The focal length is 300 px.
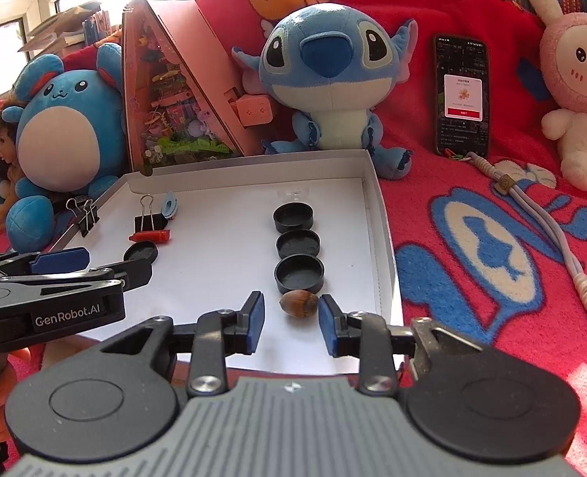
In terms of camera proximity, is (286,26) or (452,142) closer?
(286,26)

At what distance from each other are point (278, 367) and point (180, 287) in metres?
0.10

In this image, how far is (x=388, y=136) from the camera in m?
0.35

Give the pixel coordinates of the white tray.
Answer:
(377,228)

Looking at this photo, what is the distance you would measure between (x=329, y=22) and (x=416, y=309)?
25.0cm

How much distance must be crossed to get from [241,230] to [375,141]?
164 mm

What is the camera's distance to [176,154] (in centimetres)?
33.2

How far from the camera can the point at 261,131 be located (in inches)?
12.88

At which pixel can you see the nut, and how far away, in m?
(300, 303), 0.176 m

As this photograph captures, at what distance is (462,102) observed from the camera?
302mm

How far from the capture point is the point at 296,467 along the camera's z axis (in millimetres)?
36

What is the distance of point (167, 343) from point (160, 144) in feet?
1.05

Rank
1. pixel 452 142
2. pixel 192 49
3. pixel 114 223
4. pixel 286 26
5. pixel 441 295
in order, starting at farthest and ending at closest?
pixel 452 142 > pixel 114 223 > pixel 192 49 > pixel 286 26 > pixel 441 295

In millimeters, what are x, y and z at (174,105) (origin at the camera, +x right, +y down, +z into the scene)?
(-142, -157, 305)

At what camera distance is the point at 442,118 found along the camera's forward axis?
31.8 centimetres

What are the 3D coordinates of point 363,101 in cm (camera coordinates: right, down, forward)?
(7.1, -13.6, 26.8)

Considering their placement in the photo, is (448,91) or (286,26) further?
(448,91)

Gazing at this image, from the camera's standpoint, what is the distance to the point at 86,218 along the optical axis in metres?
0.26

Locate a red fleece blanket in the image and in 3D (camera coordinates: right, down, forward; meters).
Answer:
[476,221], at (0.161, -0.014, 0.225)

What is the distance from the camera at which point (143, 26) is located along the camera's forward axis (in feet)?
0.75
